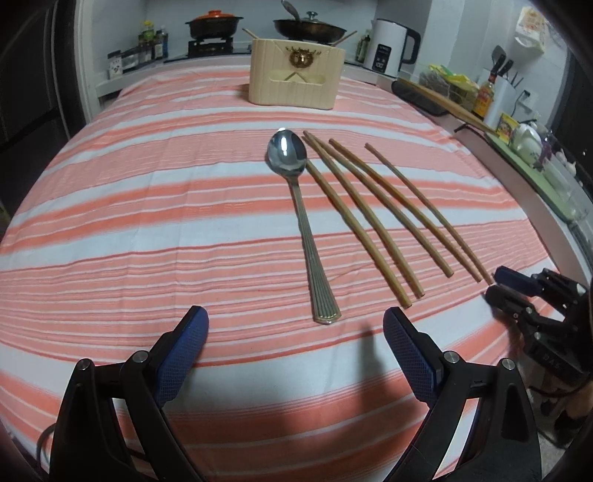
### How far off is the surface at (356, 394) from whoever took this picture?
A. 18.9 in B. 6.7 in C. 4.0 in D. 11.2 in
C

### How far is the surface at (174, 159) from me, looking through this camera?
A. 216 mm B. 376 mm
A

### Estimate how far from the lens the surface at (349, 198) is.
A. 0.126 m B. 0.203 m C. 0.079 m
B

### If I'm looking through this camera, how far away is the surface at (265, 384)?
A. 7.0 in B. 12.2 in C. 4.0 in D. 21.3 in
C

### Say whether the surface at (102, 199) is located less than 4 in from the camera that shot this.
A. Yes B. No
B

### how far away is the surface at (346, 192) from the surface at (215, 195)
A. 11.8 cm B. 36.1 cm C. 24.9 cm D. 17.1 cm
A

